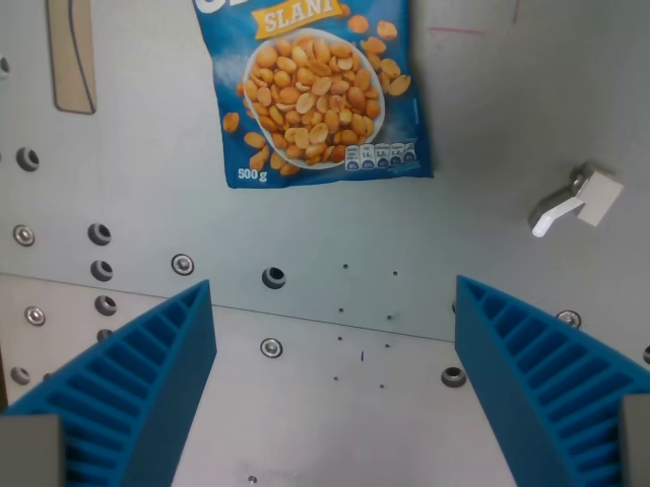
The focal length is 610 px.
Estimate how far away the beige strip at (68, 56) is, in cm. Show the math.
True size ≈ 3.8 cm
Endpoints: (51, 58), (94, 55)
Size in pixels = sqrt((94 - 51)^2 + (58 - 55)^2) = 43 px
Depth = focal length * true size / size in pixels = 610 * 3.8 / 43 = 53.9 cm
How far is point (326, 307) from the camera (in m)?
0.572
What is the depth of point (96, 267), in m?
0.593
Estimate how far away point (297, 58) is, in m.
0.432
